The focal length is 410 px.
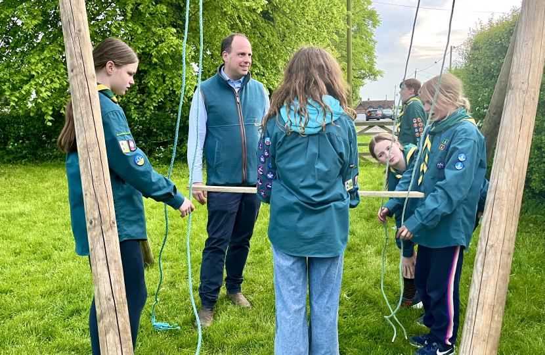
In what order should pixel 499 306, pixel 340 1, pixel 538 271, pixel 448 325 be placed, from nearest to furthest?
pixel 499 306 < pixel 448 325 < pixel 538 271 < pixel 340 1

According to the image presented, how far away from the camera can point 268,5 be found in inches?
455

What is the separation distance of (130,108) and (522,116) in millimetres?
9824

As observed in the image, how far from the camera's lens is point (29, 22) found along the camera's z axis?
8.84 metres

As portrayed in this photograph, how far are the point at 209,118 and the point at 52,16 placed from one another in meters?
8.81

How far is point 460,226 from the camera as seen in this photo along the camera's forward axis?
247 cm

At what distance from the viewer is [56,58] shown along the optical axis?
9.39 m

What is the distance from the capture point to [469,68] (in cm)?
647

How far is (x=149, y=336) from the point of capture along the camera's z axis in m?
3.05

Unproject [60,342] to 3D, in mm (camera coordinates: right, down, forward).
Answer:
(-1505, 1174, 2949)

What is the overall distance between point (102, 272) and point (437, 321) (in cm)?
203

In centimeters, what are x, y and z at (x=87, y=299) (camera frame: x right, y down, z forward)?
(-162, 106, 363)

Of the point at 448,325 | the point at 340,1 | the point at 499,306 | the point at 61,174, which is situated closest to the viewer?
the point at 499,306

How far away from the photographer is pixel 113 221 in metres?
1.84

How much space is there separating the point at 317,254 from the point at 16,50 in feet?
35.1

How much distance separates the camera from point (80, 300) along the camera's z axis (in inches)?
142

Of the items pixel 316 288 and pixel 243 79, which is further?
pixel 243 79

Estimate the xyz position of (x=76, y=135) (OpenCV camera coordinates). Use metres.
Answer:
(-0.85, -0.18, 1.80)

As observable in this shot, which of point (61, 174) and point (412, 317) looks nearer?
point (412, 317)

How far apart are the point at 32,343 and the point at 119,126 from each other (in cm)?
196

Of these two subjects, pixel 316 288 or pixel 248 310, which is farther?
pixel 248 310

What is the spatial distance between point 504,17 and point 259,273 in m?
5.04

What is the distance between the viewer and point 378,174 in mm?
9258
